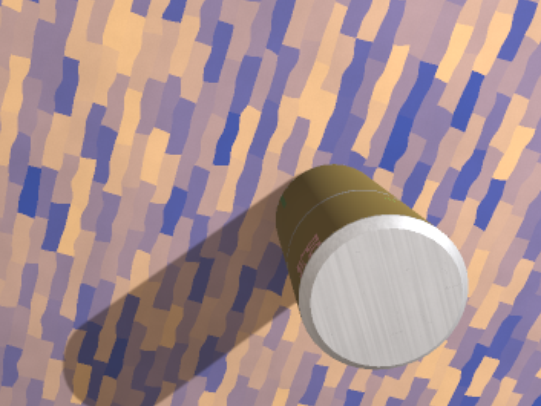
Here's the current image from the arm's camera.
Tell me the distance between the can at (368, 270) and the surface at (72, 36). Reply in plain English. Just about 20.7 cm.
how far is the surface at (187, 229) from the surface at (385, 196) in real life
Reply in plain English. Close to 13.3 cm.
Along the viewing direction, how far away is the surface at (72, 36)? Reply in plain English. About 28.0 cm.
Quick one: depth of the can at (368, 270)? Reply in plain English. About 19.4 cm.
In terms of depth, which comes first from the camera: the surface at (204, 32) or the surface at (193, 376)? Reply in plain English. Should be the surface at (204, 32).
